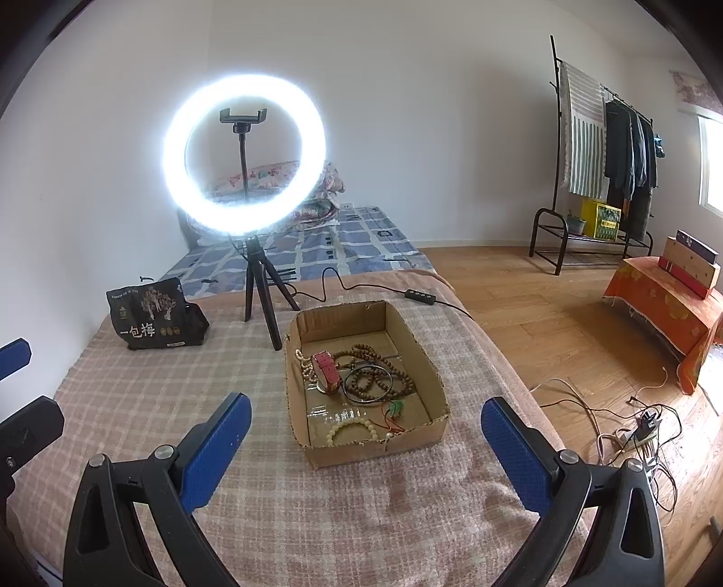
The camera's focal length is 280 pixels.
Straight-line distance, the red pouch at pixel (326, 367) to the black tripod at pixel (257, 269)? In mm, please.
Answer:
Approx. 232 millimetres.
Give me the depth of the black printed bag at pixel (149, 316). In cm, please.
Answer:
Approx. 45.4 centimetres.
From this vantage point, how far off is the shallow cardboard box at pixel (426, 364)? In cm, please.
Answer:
Approx. 34.8 centimetres.
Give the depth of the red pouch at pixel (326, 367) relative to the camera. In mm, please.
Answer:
Approx. 355 millimetres.
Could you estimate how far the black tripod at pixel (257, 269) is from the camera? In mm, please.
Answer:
Approx. 464 millimetres.
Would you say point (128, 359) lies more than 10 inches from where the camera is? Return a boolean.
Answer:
True
